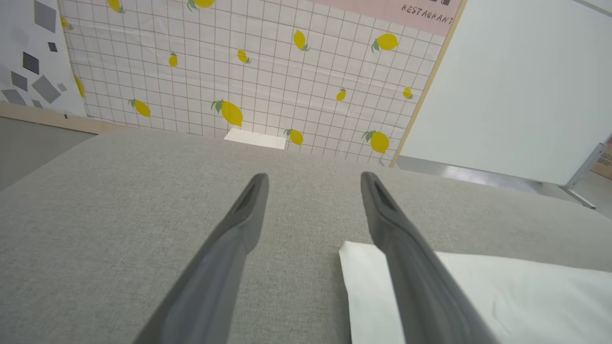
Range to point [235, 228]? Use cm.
About 8.1 cm from the camera.
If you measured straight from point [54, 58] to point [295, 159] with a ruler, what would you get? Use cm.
It's about 96.2 cm.
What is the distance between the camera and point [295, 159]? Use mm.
Its depth is about 390 mm.
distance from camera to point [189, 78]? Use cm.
The depth is 79.0 cm.
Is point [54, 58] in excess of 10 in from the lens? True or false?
True
